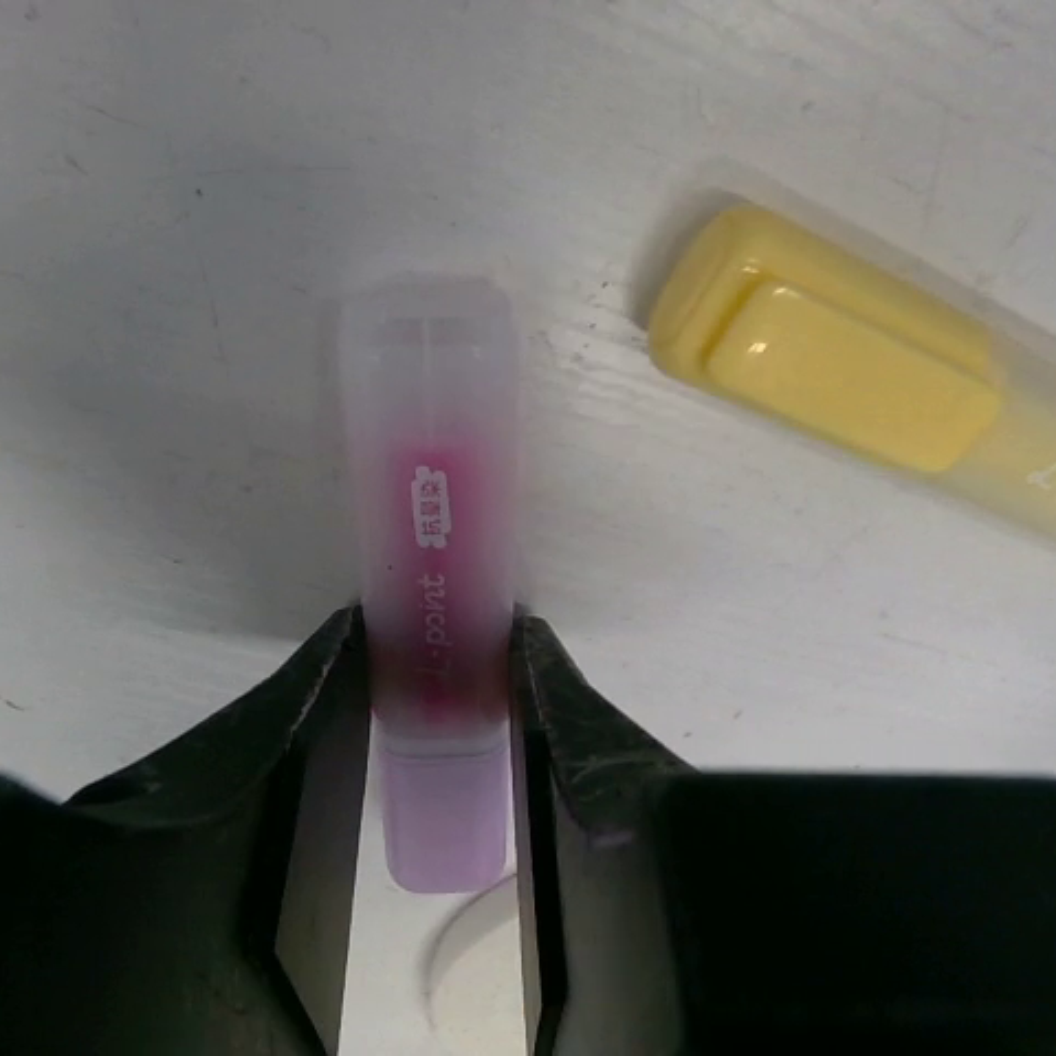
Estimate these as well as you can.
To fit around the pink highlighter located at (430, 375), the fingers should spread 0.022 m.
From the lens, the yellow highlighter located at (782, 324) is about 0.104 m away.
